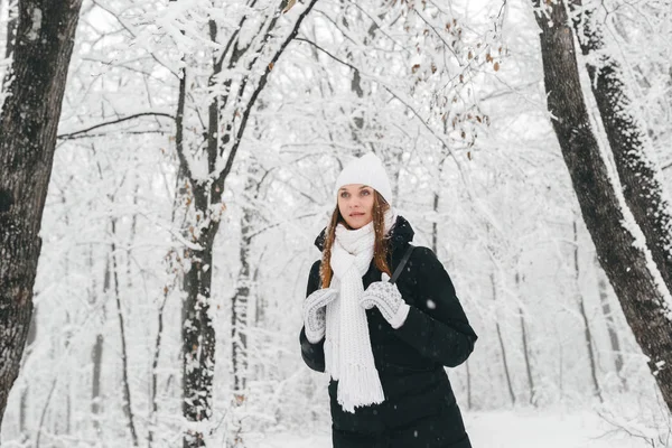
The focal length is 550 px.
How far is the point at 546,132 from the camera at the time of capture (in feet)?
47.6

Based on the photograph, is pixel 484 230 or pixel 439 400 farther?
pixel 484 230

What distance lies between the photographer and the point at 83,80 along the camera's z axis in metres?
7.19

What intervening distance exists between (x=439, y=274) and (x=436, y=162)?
18.3 feet

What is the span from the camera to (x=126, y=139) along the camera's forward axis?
30.8 ft

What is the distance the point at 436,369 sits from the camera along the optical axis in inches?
85.2

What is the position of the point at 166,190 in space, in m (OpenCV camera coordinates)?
(-3.36, -0.65, 10.79)

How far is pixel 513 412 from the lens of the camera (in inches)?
621

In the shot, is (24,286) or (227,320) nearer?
(24,286)

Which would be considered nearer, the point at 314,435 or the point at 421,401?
the point at 421,401

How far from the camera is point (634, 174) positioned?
4.53 m

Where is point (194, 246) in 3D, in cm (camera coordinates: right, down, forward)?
(-122, 20, 470)

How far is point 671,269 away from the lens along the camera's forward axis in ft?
13.9

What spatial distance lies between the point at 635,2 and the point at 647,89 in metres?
5.49

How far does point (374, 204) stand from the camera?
7.72 ft

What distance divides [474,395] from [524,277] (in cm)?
2505

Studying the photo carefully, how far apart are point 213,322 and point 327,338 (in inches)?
116

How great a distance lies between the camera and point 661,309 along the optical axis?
3.85 metres

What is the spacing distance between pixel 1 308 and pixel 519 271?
5.98 metres

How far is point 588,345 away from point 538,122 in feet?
32.0

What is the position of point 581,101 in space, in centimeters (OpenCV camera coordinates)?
(192, -96, 425)

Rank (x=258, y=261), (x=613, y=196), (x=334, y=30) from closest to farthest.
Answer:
(x=613, y=196)
(x=334, y=30)
(x=258, y=261)

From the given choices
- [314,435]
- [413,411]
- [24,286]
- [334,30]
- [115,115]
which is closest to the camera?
[413,411]
